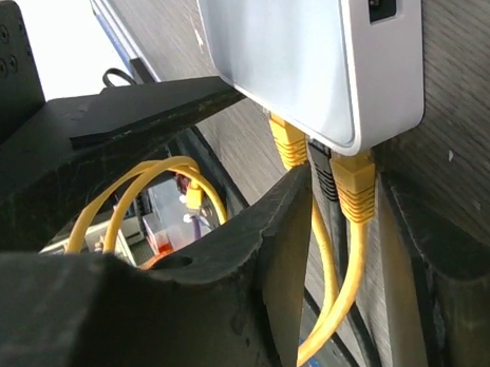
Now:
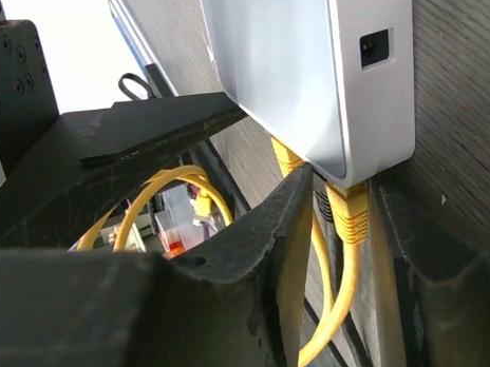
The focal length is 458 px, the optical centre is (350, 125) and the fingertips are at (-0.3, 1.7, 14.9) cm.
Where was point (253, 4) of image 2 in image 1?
out of view
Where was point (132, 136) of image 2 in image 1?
[124, 117]
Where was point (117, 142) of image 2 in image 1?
[108, 123]
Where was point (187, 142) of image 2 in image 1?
[182, 124]
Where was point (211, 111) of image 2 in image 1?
[206, 92]
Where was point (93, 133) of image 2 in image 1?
[82, 116]
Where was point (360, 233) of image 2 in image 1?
[367, 211]
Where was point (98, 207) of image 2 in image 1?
[90, 187]
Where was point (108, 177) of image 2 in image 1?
[100, 157]
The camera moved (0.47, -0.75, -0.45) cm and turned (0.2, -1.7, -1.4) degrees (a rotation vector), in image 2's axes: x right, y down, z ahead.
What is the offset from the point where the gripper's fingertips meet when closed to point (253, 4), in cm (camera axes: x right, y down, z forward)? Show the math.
Same point in image 1: out of view, so can't triangulate
Depth by eye ≈ 13.3 cm
Right of the camera = (x - centre x) · depth / focal length = (253 - 350) · 13.3 / 458 = -2.8 cm
Down from the camera = (y - centre y) · depth / focal length = (4 - 125) · 13.3 / 458 = -3.5 cm
Offset = (right, down, depth) - fingertips = (-2.8, -3.5, 13.3) - (-0.3, 1.7, 14.9) = (-2.5, -5.2, -1.6) cm
If I closed now, would that point be between the fingertips? no
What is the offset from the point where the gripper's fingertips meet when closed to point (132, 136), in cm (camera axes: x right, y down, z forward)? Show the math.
Same point in image 1: (124, 117)
Lens distortion: small
Without the rotation = (124, 117) rotated by (-0.2, 1.7, 1.4) degrees = (141, 113)
Shift in y = 113 - 136 = -23 px
Pixels from centre = 113 - 125 = -12 px
Depth = (focal length · move down - pixels from centre · move ahead) / shift = (458 · (-0.75) - (-12) · (-0.45)) / (-23) = (-343.5 - 5.4) / (-23) = -348.9 / (-23) = 15.2 cm
Right of the camera = (x - centre x) · depth / focal length = (132 - 350) · 15.2 / 458 = -7.2 cm
Down from the camera = (y - centre y) · depth / focal length = (136 - 125) · 15.2 / 458 = 0.4 cm
Offset = (right, down, depth) - fingertips = (-7.2, 0.4, 15.2) - (-0.3, 1.7, 14.9) = (-6.9, -1.3, 0.3) cm
If I closed now, would that point be between the fingertips? no
